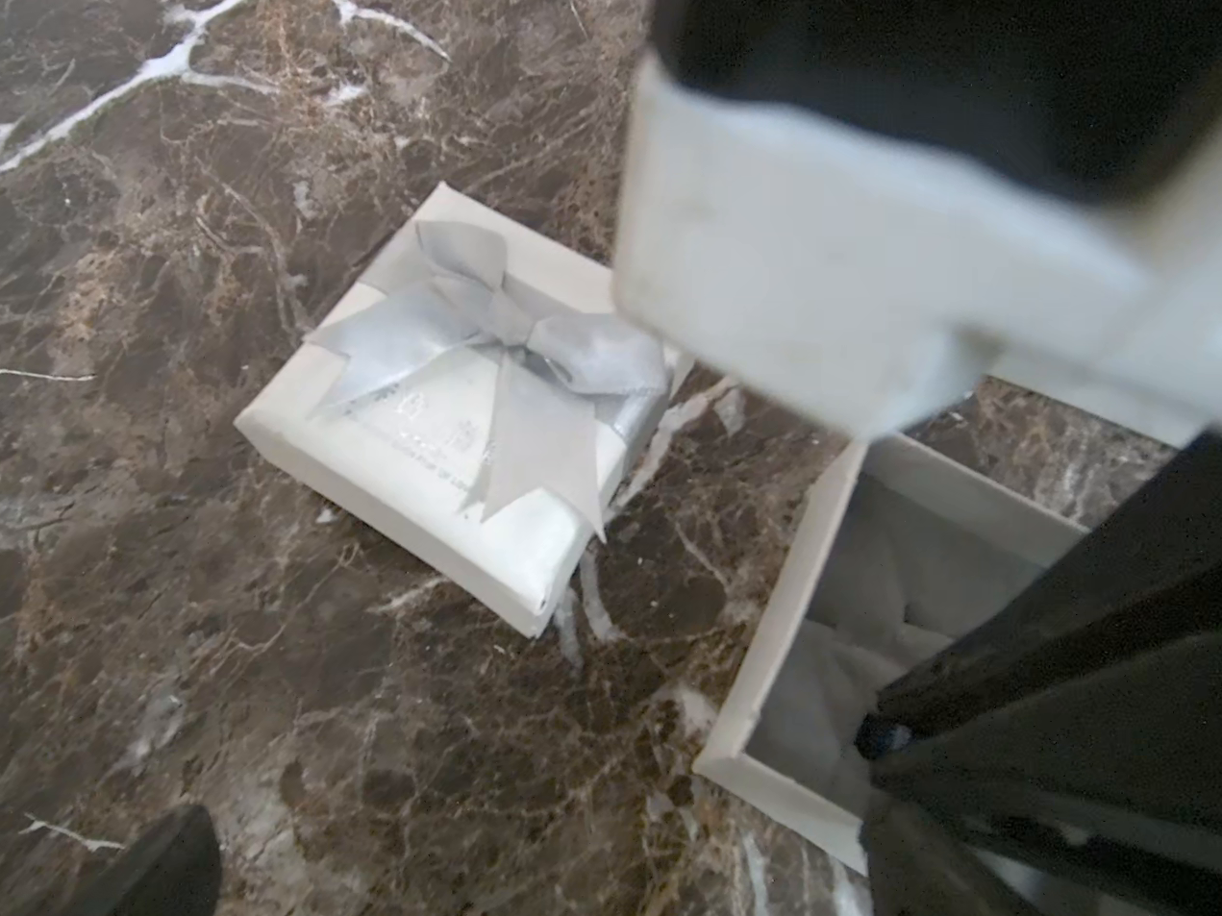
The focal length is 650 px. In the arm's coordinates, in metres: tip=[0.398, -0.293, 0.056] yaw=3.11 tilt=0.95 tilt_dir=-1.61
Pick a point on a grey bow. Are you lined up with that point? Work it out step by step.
Grey bow: pixel (582, 376)
Spot straight below the gripper: (539, 834)
Gap right in the picture: about 0.009 m
Gap up in the picture: about 0.076 m
Picture right, in the arm's axes = (cos(yaw), sin(yaw)) = (cos(3.11), sin(3.11)) = (-1.000, 0.032)
Picture up, in the arm's axes = (-sin(yaw), cos(yaw)) = (-0.032, -1.000)
Move = gap right * picture right + gap up * picture up = 0.009 * (-1.000, 0.032) + 0.076 * (-0.032, -1.000) = (-0.011, -0.076) m
Target = tip + move = (0.398, -0.293) + (-0.011, -0.076) = (0.387, -0.369) m
Distance to move = sqrt((-0.011)^2 + (-0.076)^2) = 0.077 m
Lined up (within 0.02 m)? 0.077 >= 0.02, so no
